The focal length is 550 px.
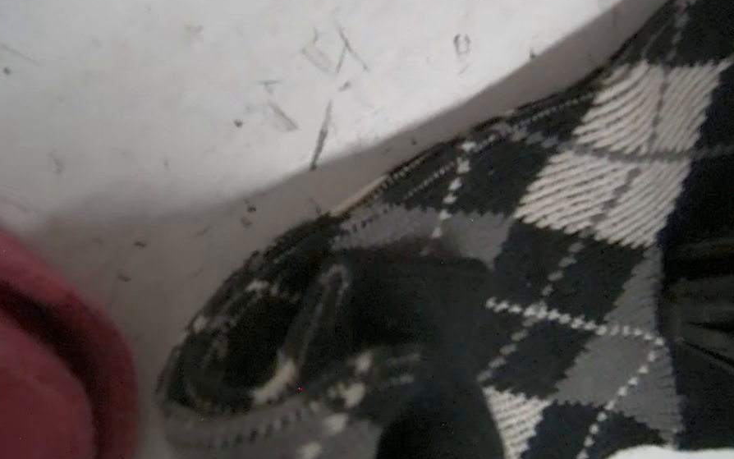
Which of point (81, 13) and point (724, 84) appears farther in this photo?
point (724, 84)

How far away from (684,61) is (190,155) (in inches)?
3.69

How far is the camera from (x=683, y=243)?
12.3 centimetres

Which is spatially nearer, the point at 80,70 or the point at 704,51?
the point at 80,70

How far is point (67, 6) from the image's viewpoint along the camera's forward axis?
0.08m

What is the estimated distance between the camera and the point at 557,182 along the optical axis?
0.356 ft

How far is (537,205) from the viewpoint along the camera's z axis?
108 millimetres

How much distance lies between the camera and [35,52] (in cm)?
8.0

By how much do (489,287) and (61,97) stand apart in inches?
3.15

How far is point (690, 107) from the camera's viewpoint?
0.12 metres

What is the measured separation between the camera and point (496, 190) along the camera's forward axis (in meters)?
0.10

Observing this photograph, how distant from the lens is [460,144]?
0.337 feet

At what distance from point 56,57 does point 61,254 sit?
29mm

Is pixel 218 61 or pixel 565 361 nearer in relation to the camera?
pixel 218 61

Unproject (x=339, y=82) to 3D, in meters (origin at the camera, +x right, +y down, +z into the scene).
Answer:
(-0.005, -0.024, 0.098)

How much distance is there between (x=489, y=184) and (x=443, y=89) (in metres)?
0.02

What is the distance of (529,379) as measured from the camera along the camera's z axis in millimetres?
115

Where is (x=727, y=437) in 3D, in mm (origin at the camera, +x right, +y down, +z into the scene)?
(85, 47, 141)

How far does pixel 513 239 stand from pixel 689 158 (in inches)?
1.60

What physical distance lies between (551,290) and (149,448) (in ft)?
0.27

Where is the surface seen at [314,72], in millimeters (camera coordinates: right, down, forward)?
(-10, -25, 96)
